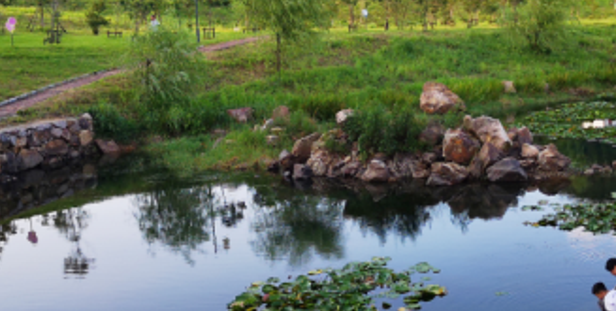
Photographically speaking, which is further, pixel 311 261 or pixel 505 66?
pixel 505 66

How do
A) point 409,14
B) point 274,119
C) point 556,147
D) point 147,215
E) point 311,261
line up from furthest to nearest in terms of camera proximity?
point 409,14 > point 274,119 > point 556,147 > point 147,215 > point 311,261

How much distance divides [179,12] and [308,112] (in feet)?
65.8

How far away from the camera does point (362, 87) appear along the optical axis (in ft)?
98.5

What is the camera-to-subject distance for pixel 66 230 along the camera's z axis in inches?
641

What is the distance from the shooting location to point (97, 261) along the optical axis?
1399 centimetres

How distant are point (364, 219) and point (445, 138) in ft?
14.9

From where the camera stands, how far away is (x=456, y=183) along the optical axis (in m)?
18.2

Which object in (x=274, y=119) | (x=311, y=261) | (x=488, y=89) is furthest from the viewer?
(x=488, y=89)

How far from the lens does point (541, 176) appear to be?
18.0m

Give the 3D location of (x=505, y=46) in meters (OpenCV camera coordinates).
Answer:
(9.92, -5.48, 36.05)

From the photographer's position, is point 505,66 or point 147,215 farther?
point 505,66

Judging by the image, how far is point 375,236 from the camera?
14366 millimetres

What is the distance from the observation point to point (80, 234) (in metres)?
15.9

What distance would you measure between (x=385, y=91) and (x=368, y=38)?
31.2 feet

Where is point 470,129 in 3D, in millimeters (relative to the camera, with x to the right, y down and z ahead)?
(4427, -719, 19768)

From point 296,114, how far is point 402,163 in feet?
18.1

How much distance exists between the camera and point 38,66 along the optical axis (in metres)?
29.4

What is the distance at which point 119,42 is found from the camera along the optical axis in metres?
34.5

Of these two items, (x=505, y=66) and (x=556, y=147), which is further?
(x=505, y=66)

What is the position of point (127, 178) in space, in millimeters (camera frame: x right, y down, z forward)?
(-4945, 612, 20865)

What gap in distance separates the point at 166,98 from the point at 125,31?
1591 cm

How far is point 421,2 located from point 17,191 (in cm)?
2803
